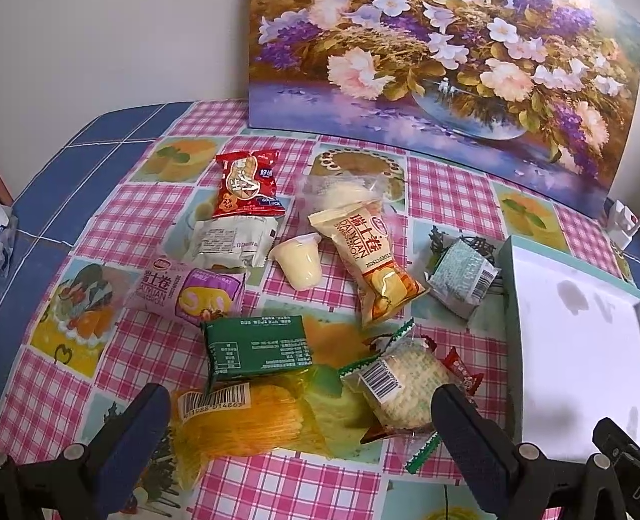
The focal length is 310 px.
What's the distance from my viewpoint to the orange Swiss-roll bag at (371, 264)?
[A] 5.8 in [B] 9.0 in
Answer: [B] 9.0 in
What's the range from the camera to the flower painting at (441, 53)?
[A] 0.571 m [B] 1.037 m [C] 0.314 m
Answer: [C] 0.314 m
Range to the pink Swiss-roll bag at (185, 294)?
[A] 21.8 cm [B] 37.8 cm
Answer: [A] 21.8 cm
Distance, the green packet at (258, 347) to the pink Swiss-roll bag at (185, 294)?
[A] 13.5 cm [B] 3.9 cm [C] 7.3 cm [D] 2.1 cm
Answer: [C] 7.3 cm
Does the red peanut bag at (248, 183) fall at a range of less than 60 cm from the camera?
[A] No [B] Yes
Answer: [B] Yes
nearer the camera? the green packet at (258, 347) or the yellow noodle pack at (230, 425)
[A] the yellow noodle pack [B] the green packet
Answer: [A] the yellow noodle pack
